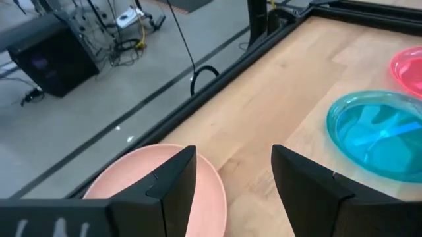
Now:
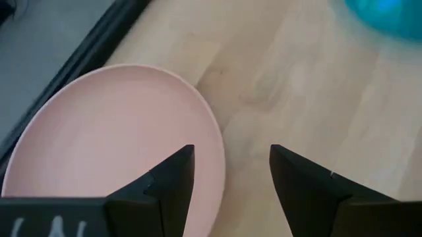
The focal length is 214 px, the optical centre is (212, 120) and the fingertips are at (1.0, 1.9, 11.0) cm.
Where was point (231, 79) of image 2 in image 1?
[243, 170]
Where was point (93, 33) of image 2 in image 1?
[159, 123]
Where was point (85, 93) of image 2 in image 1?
[141, 161]
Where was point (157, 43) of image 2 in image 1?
[199, 135]
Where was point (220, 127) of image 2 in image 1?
[227, 202]
